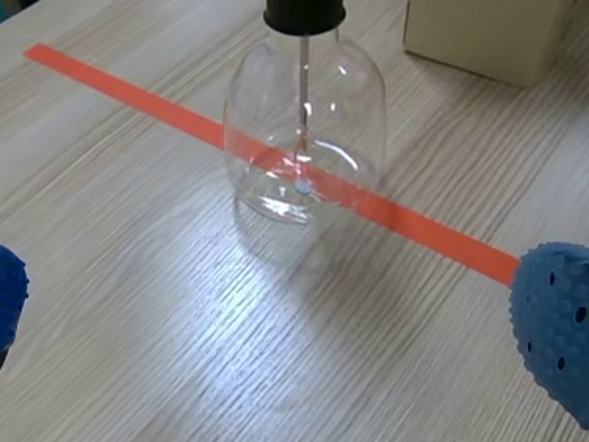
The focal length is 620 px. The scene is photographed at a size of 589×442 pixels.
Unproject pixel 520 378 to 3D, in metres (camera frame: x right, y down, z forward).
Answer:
(0.106, 0.075, 0.303)

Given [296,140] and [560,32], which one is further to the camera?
[560,32]

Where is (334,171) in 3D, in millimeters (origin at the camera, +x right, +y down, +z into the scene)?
(21, -27, 347)

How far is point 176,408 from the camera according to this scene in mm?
294

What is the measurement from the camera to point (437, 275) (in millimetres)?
345

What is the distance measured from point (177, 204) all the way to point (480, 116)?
211mm

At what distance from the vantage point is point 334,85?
32.3cm

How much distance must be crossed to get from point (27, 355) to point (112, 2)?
0.372 m

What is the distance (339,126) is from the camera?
1.089 feet

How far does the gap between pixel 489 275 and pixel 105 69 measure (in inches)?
13.13

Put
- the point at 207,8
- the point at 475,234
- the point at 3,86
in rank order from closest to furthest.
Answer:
the point at 475,234 < the point at 3,86 < the point at 207,8

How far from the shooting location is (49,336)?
32.4cm

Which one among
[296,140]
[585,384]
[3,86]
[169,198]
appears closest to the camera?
[585,384]

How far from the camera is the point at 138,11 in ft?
1.803

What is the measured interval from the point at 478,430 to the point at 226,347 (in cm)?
12.6

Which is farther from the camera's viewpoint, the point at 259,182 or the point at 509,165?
the point at 509,165

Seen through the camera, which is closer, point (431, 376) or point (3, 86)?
point (431, 376)

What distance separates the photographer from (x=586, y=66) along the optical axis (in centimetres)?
46.3

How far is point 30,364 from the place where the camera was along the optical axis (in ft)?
1.023

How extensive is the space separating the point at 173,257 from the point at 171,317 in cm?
4.2

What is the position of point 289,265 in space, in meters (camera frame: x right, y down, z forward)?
(-0.004, 0.025, 0.351)

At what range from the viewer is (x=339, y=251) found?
35.7 centimetres

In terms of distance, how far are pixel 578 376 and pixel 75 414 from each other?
0.257m
